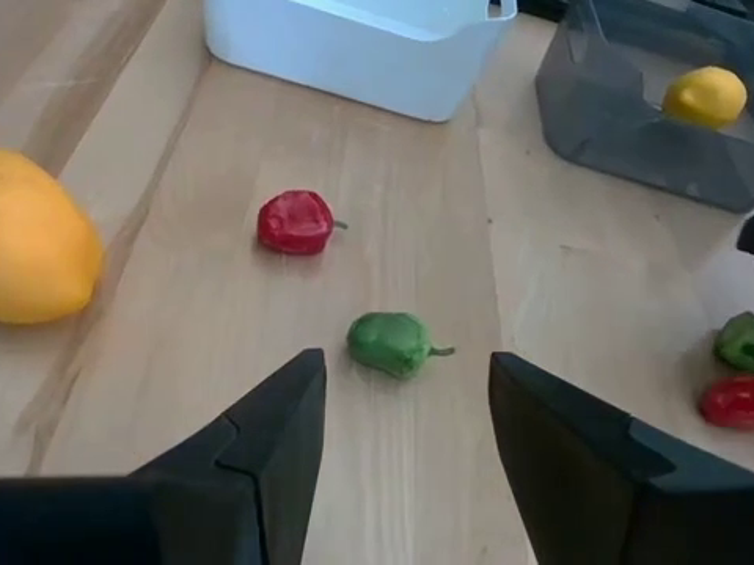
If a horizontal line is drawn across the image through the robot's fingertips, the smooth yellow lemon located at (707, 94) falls above it.
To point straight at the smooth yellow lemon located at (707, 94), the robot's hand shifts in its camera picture up.
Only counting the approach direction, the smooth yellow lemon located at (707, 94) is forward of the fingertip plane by 11.1 in.
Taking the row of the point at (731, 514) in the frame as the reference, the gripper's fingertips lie above it.
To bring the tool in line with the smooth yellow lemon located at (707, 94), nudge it right.
